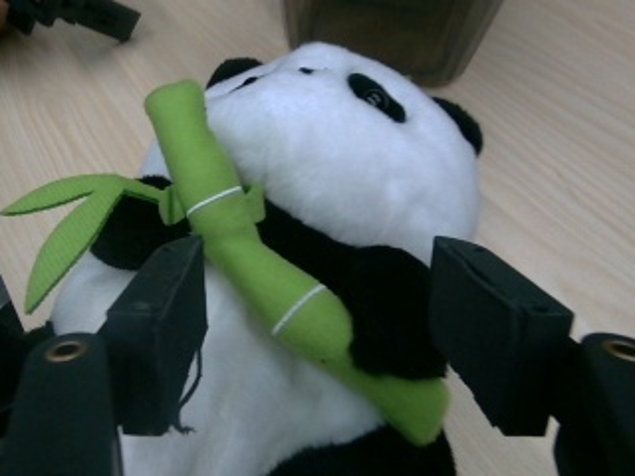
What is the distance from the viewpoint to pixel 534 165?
10.80 inches

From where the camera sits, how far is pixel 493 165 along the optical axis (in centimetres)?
27.2

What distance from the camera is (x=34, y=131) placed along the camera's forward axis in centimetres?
27.5

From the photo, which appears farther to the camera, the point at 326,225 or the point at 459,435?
the point at 459,435

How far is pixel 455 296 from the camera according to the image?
9.1 cm

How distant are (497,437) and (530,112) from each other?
0.204m

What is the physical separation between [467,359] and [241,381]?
0.237 feet

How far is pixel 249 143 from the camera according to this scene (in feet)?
0.516

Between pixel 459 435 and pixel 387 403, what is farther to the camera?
pixel 459 435

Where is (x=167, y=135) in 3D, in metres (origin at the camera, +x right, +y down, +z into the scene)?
(-0.050, -0.034, 0.141)

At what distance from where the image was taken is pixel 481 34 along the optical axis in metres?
0.272

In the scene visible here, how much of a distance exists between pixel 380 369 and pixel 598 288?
17.1 cm

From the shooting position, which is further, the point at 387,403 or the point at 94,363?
the point at 387,403

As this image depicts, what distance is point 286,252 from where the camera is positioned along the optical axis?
16.1 centimetres

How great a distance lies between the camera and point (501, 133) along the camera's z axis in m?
0.284

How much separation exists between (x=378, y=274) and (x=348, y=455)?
0.185 ft

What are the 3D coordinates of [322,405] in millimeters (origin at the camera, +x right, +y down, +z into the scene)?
(1, 52, 133)

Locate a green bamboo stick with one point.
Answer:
(258, 258)
